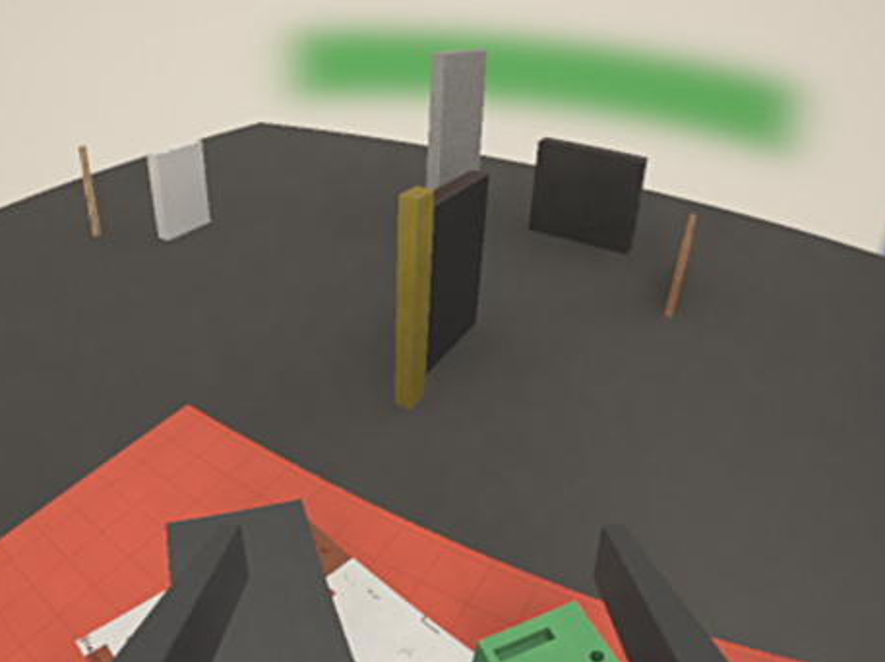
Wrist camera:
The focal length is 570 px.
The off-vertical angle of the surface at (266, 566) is 90°.
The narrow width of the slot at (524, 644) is 1 cm.
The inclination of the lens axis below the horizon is 32°.
